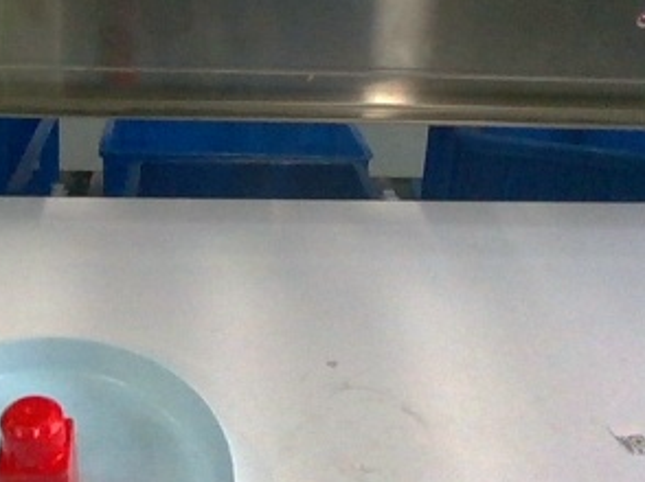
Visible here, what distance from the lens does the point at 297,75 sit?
55.1 centimetres

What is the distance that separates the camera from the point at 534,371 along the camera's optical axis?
1.673 ft

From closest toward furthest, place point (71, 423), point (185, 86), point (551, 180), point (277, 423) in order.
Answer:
point (71, 423) < point (277, 423) < point (185, 86) < point (551, 180)

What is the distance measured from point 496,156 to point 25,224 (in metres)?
0.481

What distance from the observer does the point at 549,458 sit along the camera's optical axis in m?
0.451

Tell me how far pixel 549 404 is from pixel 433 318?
85mm

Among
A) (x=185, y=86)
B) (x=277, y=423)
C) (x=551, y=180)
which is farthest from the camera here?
(x=551, y=180)

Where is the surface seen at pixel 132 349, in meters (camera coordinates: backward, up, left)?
(-0.449, -0.056, 0.098)

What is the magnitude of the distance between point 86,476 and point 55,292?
15.2 cm

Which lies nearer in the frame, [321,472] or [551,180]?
[321,472]

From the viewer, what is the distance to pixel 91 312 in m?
0.506

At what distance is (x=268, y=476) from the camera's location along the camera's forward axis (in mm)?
417

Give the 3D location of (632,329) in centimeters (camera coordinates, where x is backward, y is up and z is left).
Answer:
(-55.5, -5.3, -18.6)

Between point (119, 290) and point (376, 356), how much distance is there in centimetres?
15.8

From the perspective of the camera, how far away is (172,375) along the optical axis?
439 mm

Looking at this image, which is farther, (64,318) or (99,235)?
(99,235)

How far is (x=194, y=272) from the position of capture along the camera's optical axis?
0.552 metres

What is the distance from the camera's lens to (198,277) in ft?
1.804

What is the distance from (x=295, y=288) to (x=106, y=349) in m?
0.140

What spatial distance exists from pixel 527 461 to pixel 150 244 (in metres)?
0.268

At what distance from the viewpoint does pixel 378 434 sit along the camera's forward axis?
45.1cm

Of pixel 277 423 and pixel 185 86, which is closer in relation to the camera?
pixel 277 423

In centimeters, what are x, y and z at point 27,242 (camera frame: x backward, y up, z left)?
(-55.9, -0.1, 19.3)
